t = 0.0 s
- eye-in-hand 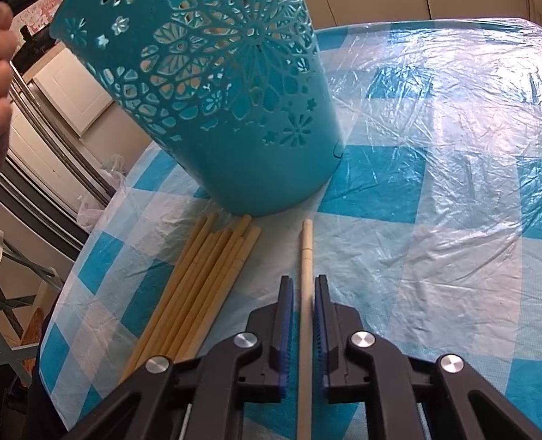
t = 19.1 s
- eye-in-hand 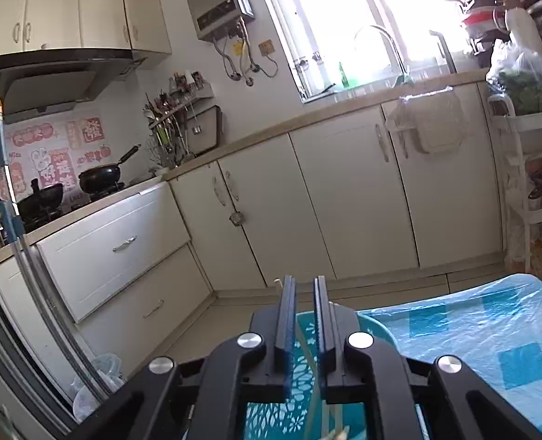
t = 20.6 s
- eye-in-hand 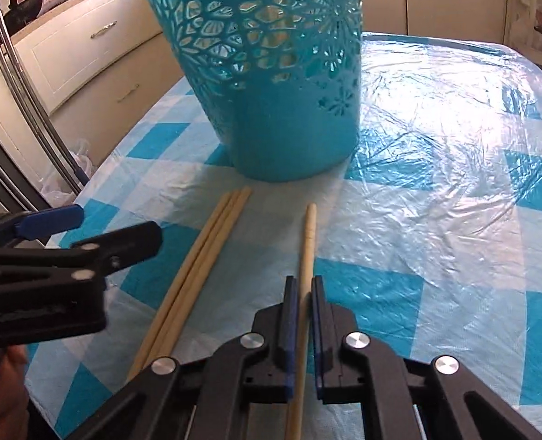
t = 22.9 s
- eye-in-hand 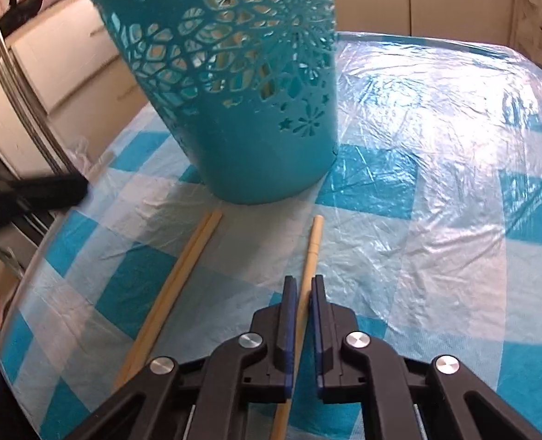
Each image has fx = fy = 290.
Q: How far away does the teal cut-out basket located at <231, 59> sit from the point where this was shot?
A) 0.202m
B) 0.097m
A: B
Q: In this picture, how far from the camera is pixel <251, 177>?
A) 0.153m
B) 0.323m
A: A
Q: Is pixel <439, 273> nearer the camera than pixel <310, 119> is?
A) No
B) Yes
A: B
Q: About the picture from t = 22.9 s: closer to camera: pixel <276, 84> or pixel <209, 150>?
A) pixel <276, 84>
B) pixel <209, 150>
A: A
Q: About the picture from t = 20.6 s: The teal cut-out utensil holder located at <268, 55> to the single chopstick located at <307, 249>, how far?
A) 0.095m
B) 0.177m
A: A
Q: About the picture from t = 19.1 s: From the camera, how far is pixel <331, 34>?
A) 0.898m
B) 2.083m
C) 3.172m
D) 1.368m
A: D
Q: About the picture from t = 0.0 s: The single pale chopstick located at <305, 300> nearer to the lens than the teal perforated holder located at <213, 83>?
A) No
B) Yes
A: A
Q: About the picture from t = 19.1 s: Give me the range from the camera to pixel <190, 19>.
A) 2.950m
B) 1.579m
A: B
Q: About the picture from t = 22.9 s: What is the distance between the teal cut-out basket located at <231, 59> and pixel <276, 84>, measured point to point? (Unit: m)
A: 0.024m
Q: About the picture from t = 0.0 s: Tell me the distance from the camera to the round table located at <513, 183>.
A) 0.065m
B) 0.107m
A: B
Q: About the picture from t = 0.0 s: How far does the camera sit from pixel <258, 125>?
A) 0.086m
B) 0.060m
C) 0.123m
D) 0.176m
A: C
